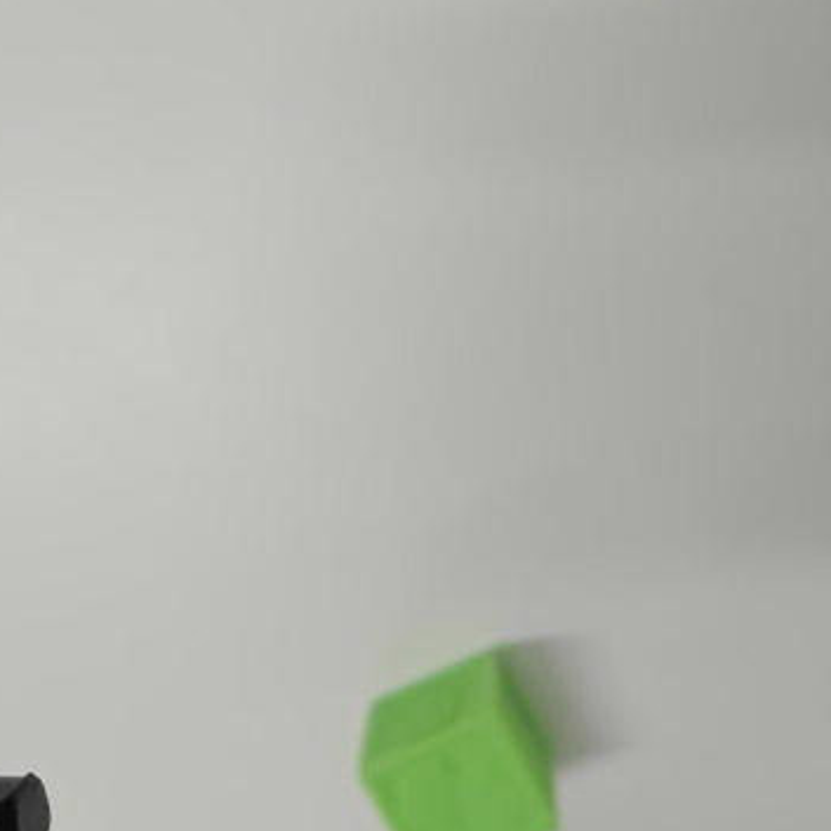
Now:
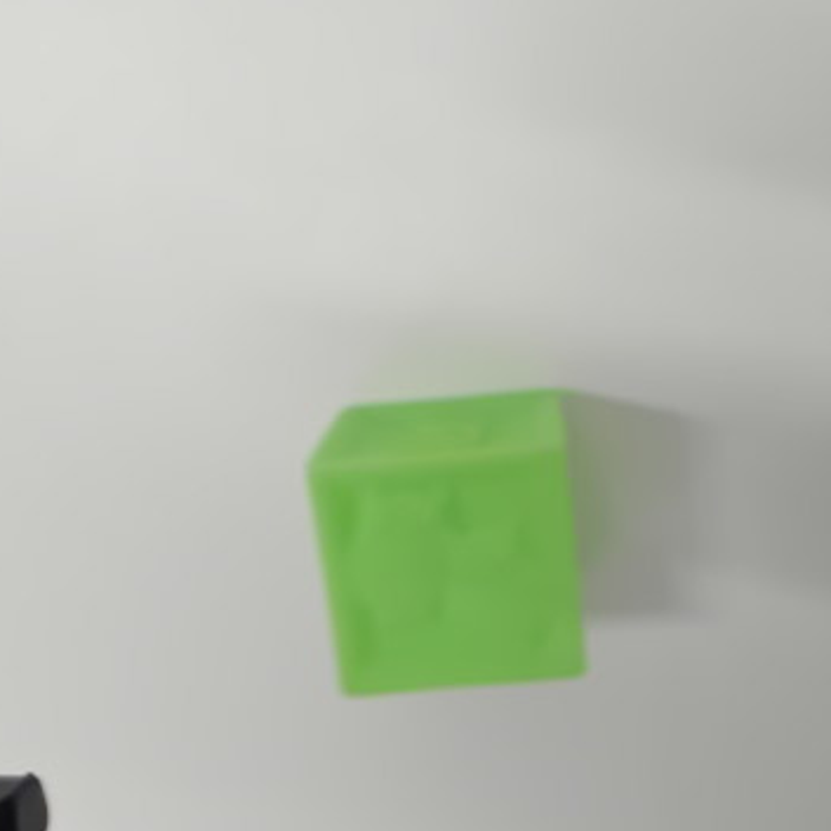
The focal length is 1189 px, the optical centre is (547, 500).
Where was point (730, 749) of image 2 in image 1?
[690, 822]
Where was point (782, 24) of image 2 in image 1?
[545, 405]
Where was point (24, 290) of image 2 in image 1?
[163, 702]
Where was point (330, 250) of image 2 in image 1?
[330, 618]
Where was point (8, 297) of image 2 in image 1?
[155, 710]
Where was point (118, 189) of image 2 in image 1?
[197, 629]
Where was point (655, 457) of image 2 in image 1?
[570, 666]
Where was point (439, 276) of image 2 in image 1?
[399, 610]
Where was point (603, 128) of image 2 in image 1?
[463, 496]
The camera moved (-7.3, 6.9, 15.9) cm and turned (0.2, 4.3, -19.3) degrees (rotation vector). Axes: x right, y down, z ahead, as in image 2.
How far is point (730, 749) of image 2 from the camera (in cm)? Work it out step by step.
In image 1: (690, 822)
Lens distortion: small
Without the rotation = (690, 822) rotated by (-0.2, -4.3, 19.3) degrees = (487, 840)
Parallax in x = 487 - 730 = -243 px
Pixels from centre = 487 - 547 = -60 px
Depth = (focal length * move right - pixels from centre * move ahead) / parallax = (1189 * (-7.3) - (-60) * 15.9) / (-243) = (-8679.7 - (-954)) / (-243) = -7725.7 / (-243) = 31.8 cm
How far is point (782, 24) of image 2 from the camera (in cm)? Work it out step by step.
In image 1: (545, 405)
Lens distortion: small
Without the rotation = (545, 405) rotated by (-0.2, -4.3, 19.3) degrees = (488, 399)
Parallax in y = 399 - 24 = 375 px
Pixels from centre = 399 - 500 = -101 px
Depth = (focal length * move down - pixels from centre * move ahead) / parallax = (1189 * 6.9 - (-101) * 15.9) / 375 = (8204.1 - (-1605.9)) / 375 = 9810 / 375 = 26.2 cm
